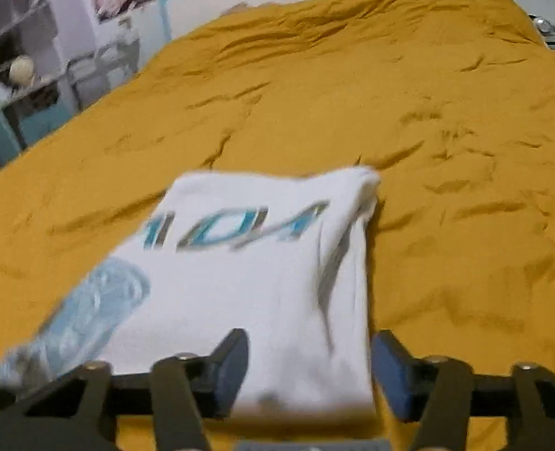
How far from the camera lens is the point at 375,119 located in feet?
1.909

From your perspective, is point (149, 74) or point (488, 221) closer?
point (488, 221)

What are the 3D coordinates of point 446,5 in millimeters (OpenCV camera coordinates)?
(607, -827, 1329)

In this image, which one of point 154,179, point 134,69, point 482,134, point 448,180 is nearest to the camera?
point 448,180

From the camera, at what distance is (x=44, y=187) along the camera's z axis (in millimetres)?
778

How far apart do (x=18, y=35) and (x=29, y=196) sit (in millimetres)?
2345

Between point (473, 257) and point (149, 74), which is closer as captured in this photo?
point (473, 257)

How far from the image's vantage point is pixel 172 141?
79.1cm

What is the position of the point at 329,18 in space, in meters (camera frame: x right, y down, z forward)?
(0.185, -0.794, 1.479)

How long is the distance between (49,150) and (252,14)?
1018mm

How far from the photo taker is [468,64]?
0.804 meters

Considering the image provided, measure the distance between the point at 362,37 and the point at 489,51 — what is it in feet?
1.899

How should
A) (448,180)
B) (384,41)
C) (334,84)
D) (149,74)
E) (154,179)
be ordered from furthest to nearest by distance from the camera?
(149,74) → (384,41) → (334,84) → (154,179) → (448,180)

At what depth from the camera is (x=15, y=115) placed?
213.5cm

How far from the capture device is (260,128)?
69.9 centimetres

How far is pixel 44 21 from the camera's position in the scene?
2.020m

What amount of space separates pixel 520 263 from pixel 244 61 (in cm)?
144.2

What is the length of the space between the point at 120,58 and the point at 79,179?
1.528m

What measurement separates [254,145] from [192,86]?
36.24 inches

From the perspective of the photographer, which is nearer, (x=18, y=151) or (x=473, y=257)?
(x=473, y=257)

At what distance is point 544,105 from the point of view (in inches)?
19.45

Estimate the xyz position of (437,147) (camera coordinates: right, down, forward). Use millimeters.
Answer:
(176, -88, 441)

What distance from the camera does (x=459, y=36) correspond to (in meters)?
1.162
